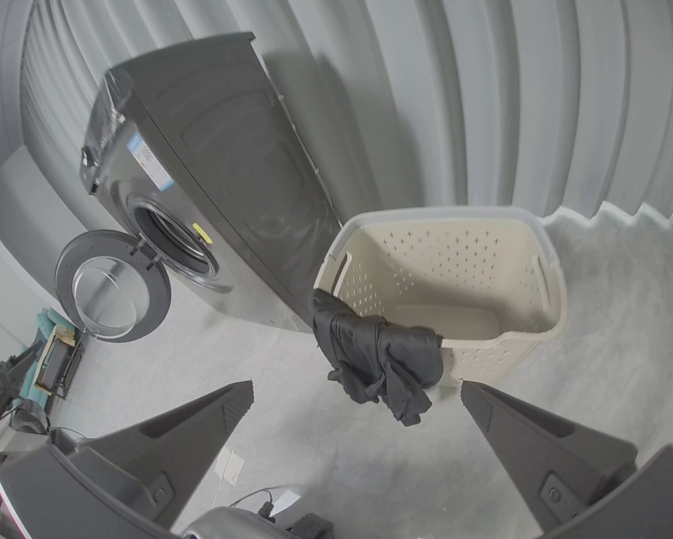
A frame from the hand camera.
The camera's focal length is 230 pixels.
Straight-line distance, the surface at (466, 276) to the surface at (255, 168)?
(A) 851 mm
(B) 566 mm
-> (B) 566 mm
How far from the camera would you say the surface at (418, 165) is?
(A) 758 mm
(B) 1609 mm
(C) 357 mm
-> (A) 758 mm
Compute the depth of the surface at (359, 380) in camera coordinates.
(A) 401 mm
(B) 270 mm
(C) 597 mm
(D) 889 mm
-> (A) 401 mm
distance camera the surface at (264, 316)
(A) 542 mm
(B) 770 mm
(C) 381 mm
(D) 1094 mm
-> (B) 770 mm
